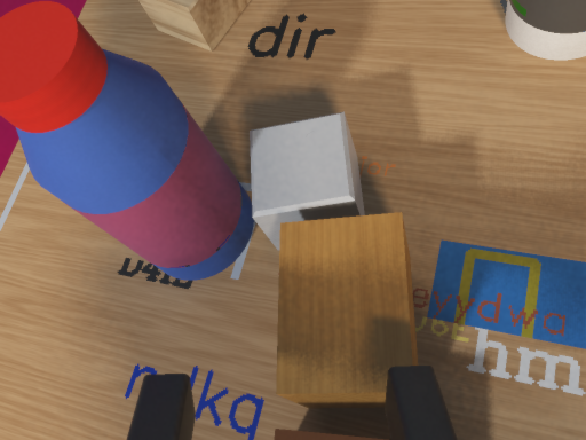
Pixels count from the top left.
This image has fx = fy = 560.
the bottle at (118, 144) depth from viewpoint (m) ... 0.147
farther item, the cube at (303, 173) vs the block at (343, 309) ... cube
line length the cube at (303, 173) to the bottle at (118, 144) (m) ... 0.063
